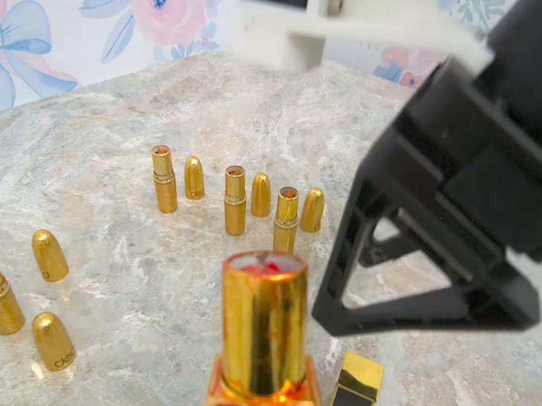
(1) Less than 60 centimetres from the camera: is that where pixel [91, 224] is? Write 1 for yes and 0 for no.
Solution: 1
